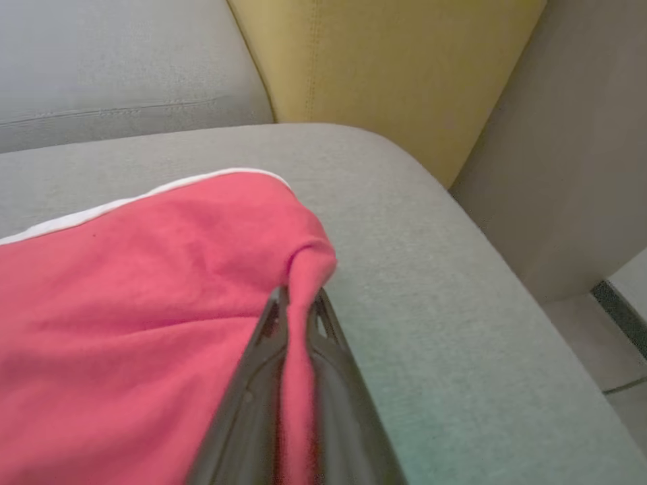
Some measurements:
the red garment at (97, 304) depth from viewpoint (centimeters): 13.1
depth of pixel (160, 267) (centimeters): 15.6
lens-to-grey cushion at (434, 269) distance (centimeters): 23.1
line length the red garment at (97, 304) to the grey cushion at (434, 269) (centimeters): 19.8
